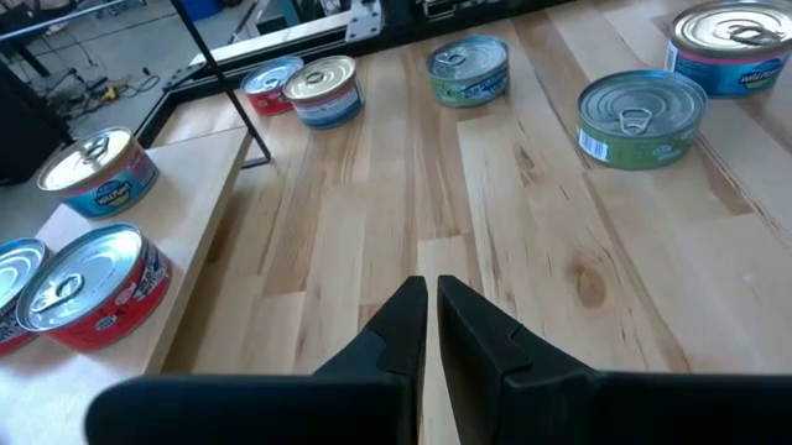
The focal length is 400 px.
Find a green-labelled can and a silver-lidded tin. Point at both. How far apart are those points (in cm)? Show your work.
Green-labelled can: at (641, 105), depth ≈ 29.9 cm
Silver-lidded tin: at (468, 62), depth ≈ 40.6 cm
Offset across the image ≈ 13.5 cm
Depth offset = 40.6 − 29.9 = 10.7 cm
Distance = √(offset across the image² + depth offset²) = √(13.5² + 10.7²) = 17.2 cm
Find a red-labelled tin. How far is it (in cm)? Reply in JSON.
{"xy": [97, 289], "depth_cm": 25.2}
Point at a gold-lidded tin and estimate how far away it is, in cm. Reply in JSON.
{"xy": [100, 173], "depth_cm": 33.5}
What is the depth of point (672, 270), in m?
0.24
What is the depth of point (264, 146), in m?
0.43
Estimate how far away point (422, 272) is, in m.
0.29
